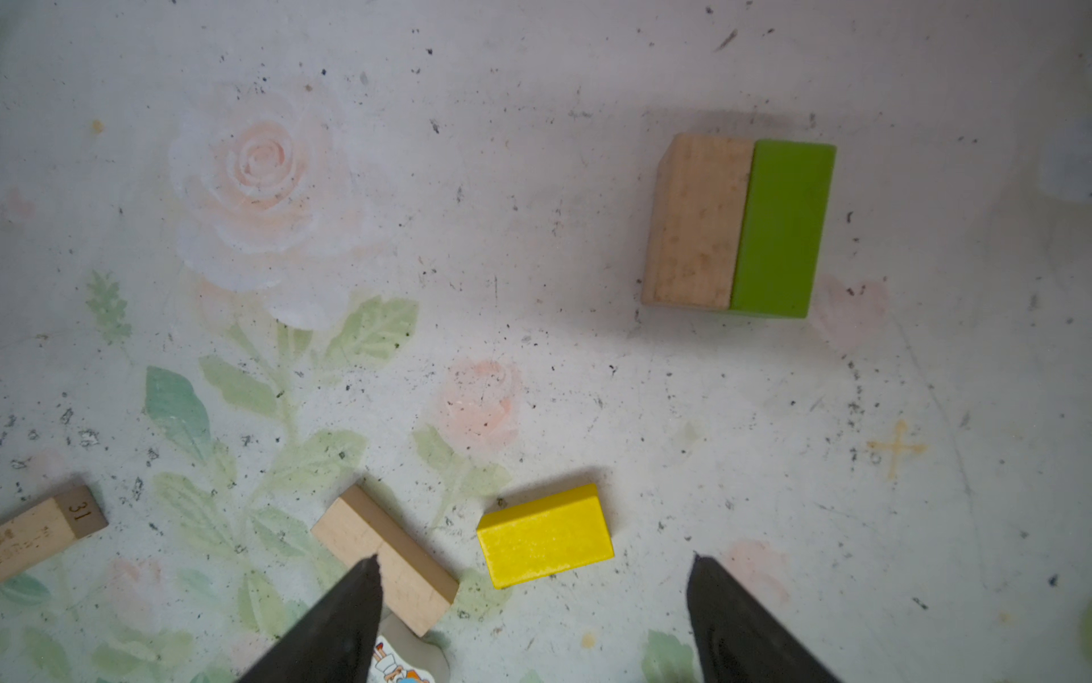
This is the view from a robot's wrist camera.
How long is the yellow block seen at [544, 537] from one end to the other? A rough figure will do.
~6 cm
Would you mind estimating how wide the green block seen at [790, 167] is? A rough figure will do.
~3 cm
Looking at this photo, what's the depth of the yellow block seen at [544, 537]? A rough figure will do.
~18 cm
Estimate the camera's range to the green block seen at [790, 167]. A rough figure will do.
~14 cm
